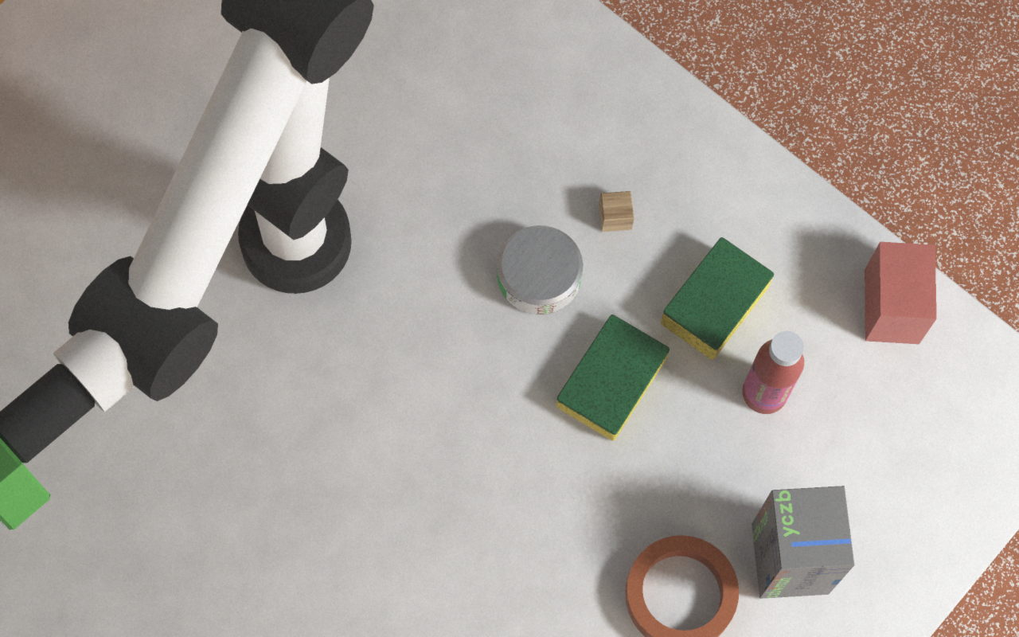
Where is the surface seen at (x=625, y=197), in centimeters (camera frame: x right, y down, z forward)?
(11.6, -12.1, 191.7)

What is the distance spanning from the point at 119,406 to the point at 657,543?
0.54m

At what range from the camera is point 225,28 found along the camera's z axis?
6.581 feet

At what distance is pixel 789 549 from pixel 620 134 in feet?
1.64

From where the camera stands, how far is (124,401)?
1.87 m

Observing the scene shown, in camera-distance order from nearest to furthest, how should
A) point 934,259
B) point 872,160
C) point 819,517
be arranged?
point 819,517
point 934,259
point 872,160

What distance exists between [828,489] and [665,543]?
0.18 metres

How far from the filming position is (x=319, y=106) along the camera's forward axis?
164.1 cm

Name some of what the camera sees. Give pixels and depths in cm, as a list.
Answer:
- bottle (774, 373): 177.3 cm

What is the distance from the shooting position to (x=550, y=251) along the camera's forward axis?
1891 millimetres

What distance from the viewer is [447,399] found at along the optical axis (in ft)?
6.15

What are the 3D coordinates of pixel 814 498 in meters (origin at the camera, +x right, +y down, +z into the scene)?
(0.274, 0.161, 1.712)

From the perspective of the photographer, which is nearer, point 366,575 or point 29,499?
point 29,499

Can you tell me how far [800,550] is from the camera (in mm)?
1696

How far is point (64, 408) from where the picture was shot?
5.130 feet

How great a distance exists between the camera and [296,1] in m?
1.51

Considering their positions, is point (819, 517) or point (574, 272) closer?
point (819, 517)

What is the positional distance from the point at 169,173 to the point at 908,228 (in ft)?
4.28
